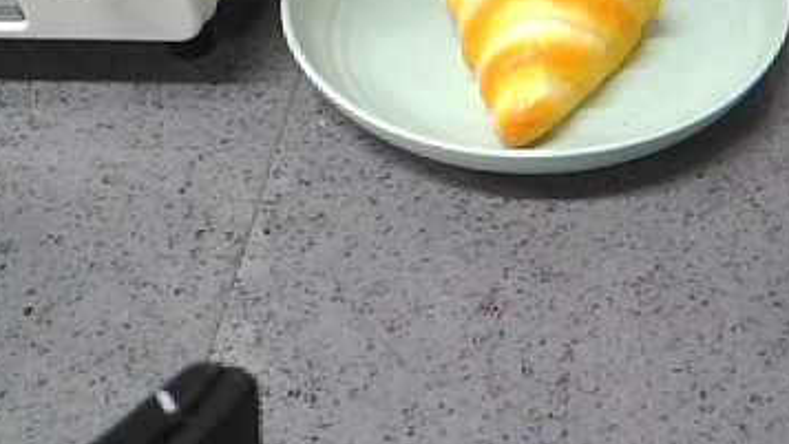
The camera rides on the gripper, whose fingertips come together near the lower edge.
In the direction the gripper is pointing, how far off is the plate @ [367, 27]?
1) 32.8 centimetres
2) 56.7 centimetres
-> 1) 32.8 centimetres
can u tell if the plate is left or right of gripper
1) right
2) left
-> 2) left
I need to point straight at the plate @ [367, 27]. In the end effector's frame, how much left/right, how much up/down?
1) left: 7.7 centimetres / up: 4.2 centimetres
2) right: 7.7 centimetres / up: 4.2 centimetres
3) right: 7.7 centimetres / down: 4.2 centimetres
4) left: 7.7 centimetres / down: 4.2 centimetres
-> 4) left: 7.7 centimetres / down: 4.2 centimetres
